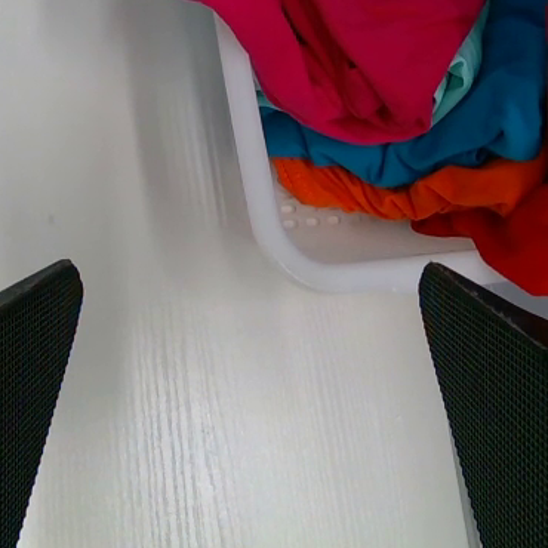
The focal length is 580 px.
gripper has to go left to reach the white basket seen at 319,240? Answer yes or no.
no
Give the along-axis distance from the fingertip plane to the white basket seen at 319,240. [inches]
5.4
